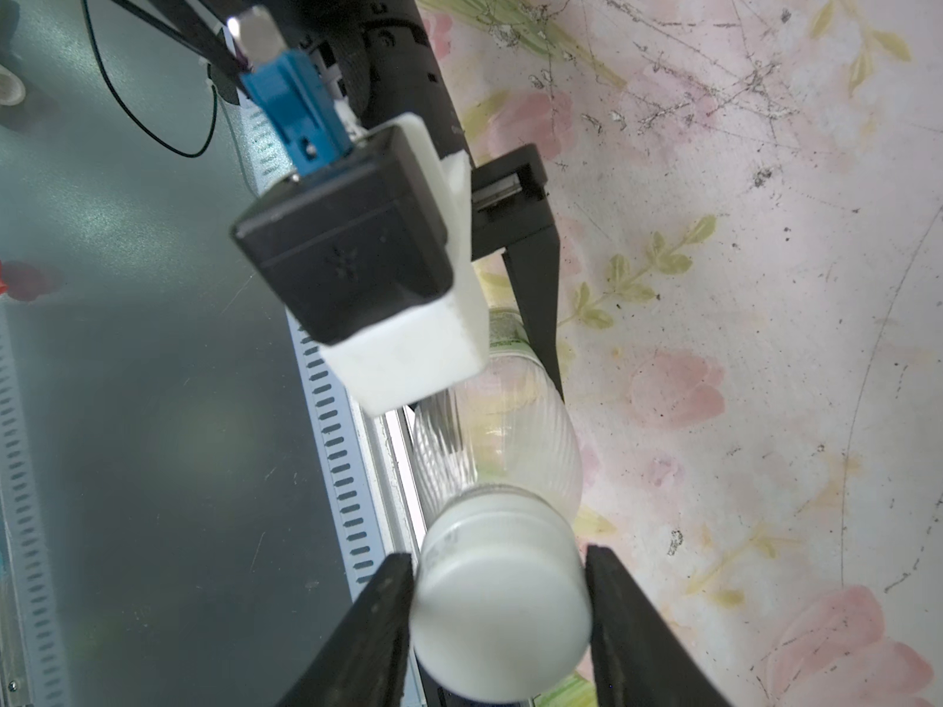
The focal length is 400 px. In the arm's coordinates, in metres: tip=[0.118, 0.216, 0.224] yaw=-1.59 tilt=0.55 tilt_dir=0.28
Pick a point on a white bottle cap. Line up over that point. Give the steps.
White bottle cap: at (499, 612)
Going straight down, the gripper lands at: (544, 432)
Gap right in the picture ~ 0.003 m
Gap up in the picture ~ -0.001 m
Picture right, in the arm's axes = (cos(yaw), sin(yaw)) = (cos(-1.59), sin(-1.59)) = (-0.019, -1.000)
Picture up, in the arm's axes = (-sin(yaw), cos(yaw)) = (1.000, -0.019)
Move = gap right * picture right + gap up * picture up = 0.003 * (-0.019, -1.000) + (-0.001) * (1.000, -0.019) = (-0.001, -0.003) m
Target = tip + move = (0.118, 0.216) + (-0.001, -0.003) = (0.117, 0.213) m
Distance to move = sqrt((-0.001)**2 + (-0.003)**2) = 0.003 m
Lined up already (within 0.02 m)? 0.003 < 0.02, so yes
